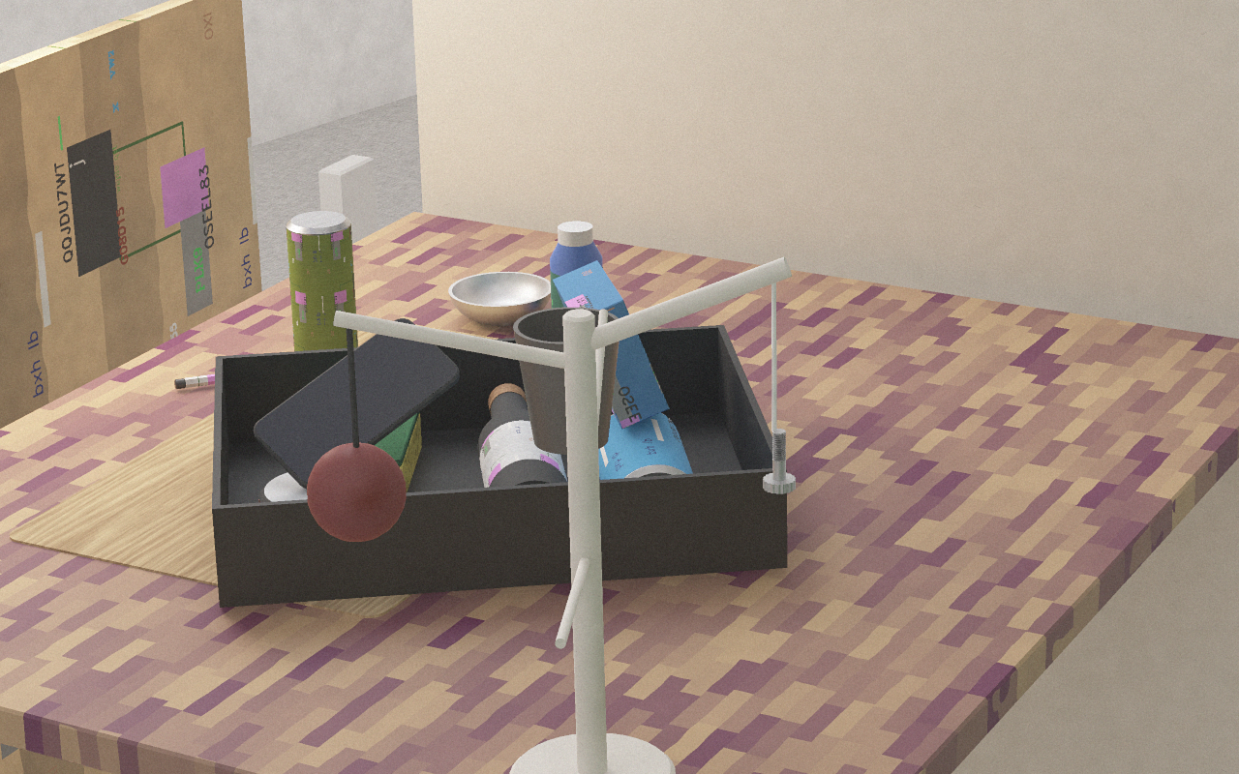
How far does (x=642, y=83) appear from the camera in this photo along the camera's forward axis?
280.5 centimetres

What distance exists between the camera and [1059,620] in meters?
2.067

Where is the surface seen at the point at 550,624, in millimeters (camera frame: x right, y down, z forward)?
(-47, 163, 2078)

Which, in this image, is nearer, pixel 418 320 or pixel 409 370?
pixel 409 370

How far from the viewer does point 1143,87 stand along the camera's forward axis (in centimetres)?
256.5

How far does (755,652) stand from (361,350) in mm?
417

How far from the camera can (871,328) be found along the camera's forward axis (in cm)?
260.6

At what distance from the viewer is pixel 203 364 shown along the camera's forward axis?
2563 mm

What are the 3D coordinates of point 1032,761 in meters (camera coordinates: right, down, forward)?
(0.387, 0.352, 2.844)

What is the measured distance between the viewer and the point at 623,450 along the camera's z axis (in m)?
2.192

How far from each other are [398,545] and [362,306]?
61.3 cm

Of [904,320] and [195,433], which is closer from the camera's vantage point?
[195,433]

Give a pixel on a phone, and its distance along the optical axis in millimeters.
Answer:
[380, 396], 2236 millimeters

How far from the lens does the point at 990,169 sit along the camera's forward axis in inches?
104.74

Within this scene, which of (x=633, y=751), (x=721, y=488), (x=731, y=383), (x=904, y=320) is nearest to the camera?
(x=633, y=751)

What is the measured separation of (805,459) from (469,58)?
721 millimetres

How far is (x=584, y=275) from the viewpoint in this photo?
2.315 m

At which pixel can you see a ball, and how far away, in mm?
[356, 492], 1770 mm

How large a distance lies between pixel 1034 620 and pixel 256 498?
0.600m
